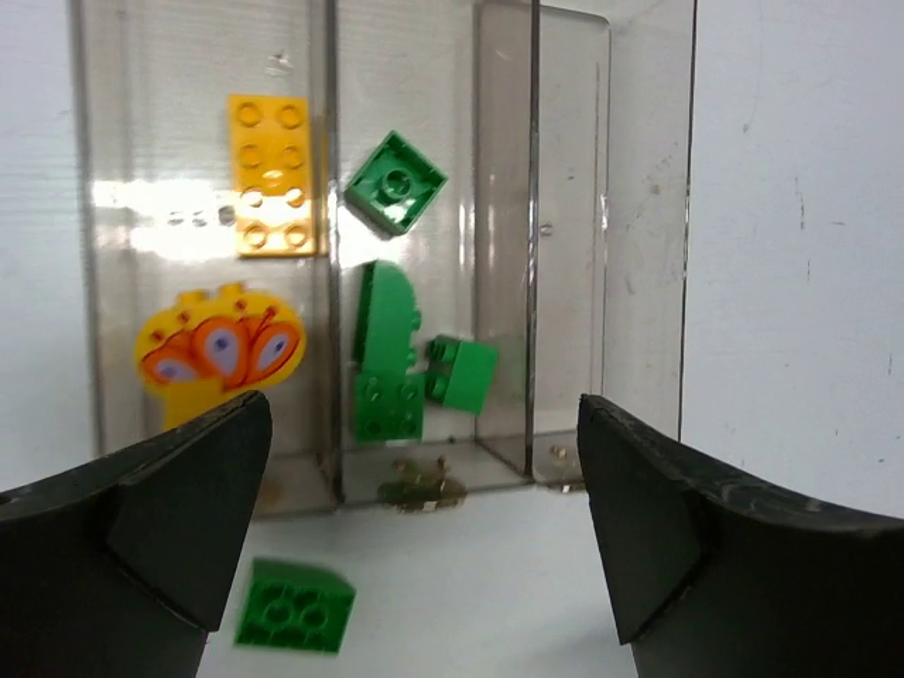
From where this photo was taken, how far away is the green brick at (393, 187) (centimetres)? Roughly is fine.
25
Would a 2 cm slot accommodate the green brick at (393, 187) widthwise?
no
